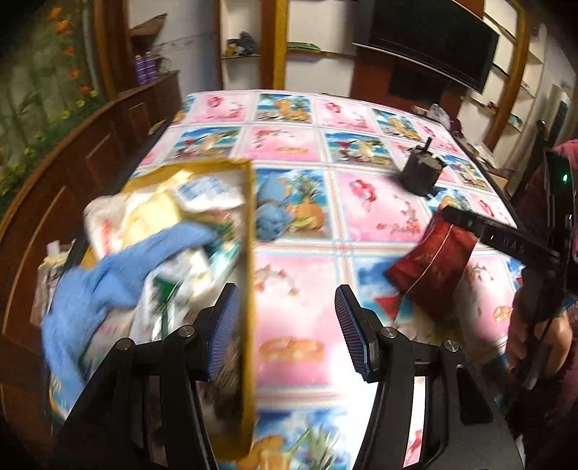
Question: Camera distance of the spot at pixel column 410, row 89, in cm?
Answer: ~124.5 centimetres

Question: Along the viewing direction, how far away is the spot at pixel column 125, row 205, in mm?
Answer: ~177 millimetres

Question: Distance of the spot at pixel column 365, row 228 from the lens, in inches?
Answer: ~10.1 inches

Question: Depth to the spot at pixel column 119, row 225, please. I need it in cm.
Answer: ~17.2 centimetres

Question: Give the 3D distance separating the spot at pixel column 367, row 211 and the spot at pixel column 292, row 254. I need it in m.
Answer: ~0.119 metres

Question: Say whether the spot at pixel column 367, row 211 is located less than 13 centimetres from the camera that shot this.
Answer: No

